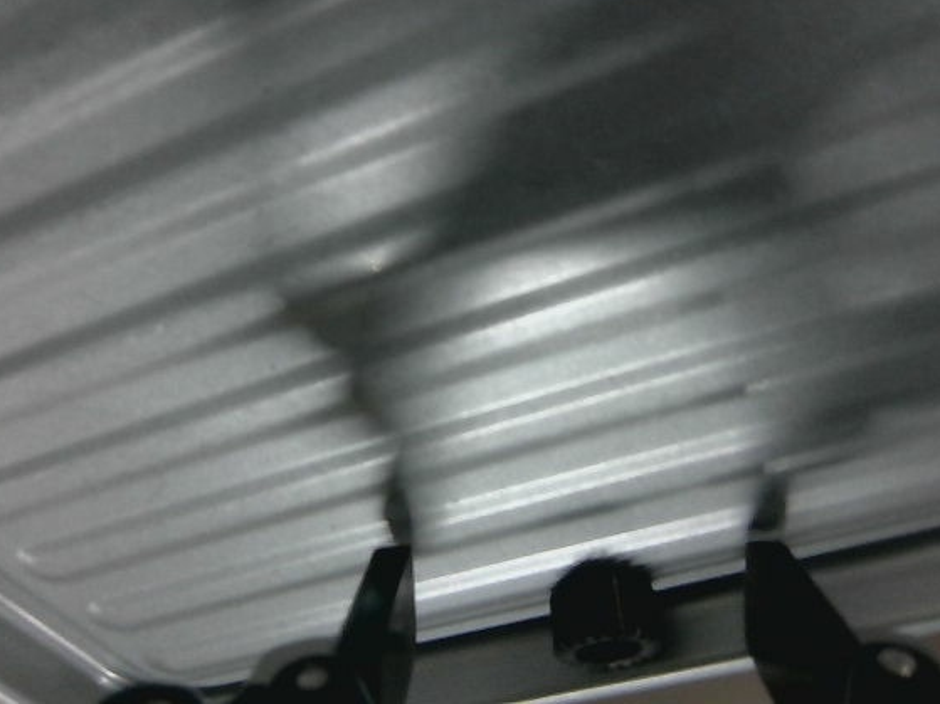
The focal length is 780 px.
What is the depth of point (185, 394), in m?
0.128
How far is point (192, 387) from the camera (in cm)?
12.7
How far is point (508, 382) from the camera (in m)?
0.126
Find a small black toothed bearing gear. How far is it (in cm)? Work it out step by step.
Pixel: (604, 602)
Edge pixels: (601, 557), (611, 668)
Span in pixels = √((611 - 601)² + (668 - 557)²) = 111 px
True span ≈ 2.2 cm
Distance = focal length × true span / span in pixels = 780 × 2.2 / 111 = 15.5 cm
